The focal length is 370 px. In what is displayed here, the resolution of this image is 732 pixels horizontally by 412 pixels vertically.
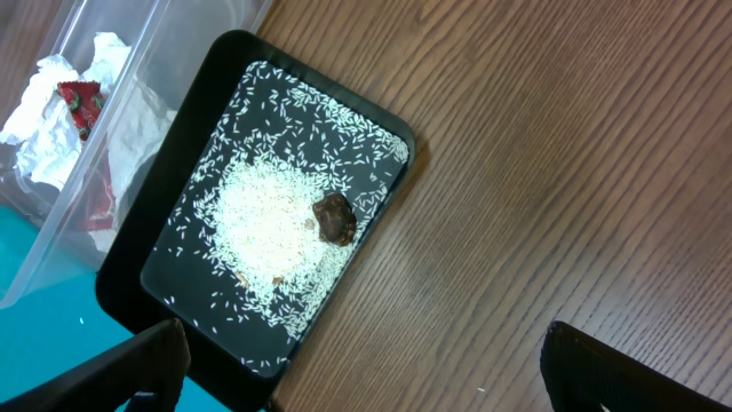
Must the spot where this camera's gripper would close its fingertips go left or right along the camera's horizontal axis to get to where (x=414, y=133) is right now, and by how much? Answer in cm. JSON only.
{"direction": "right", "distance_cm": 4.1}

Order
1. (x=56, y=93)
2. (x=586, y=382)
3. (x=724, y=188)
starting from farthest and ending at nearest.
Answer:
(x=56, y=93) → (x=724, y=188) → (x=586, y=382)

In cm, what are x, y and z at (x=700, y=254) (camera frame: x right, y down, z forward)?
(24.7, 3.7, 26.8)

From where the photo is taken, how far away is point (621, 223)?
278 millimetres

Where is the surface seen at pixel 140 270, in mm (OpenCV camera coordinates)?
(-216, 64, 358)

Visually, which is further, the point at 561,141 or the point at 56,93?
the point at 56,93

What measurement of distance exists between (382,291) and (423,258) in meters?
0.046

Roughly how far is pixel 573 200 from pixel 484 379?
160 millimetres

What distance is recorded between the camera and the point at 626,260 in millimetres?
278

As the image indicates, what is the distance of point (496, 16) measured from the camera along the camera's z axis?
0.952ft

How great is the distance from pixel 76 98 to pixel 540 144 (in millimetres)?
369

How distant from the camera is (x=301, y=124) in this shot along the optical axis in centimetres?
32.3

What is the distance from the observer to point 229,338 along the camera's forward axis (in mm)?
345

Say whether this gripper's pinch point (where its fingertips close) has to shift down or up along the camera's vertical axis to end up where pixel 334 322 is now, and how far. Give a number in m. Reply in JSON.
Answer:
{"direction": "down", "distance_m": 0.069}

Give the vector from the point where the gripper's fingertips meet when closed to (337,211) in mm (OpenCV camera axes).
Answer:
(-20, -29, 207)

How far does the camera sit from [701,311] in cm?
27.0

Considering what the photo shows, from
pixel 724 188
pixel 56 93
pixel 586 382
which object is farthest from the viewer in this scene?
pixel 56 93

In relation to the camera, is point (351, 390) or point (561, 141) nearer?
point (561, 141)

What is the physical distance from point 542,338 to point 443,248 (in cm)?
10.4

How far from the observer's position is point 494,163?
295 millimetres

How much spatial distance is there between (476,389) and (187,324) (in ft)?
0.881

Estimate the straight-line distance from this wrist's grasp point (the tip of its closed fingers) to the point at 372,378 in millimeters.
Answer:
255

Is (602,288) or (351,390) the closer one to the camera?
(602,288)

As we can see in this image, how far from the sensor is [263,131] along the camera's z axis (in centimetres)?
33.0

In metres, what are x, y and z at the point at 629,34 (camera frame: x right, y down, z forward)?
(0.198, -0.126, 0.272)

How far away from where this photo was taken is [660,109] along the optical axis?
270mm

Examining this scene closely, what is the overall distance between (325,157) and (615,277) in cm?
24.8
